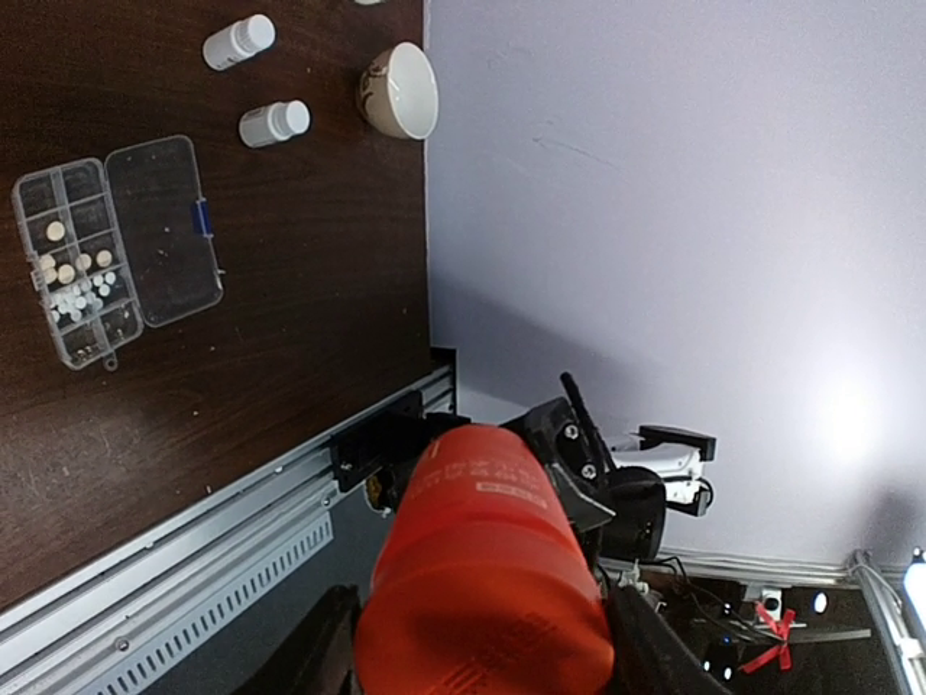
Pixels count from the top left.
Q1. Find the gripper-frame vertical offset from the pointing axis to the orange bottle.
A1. 1.9 centimetres up.

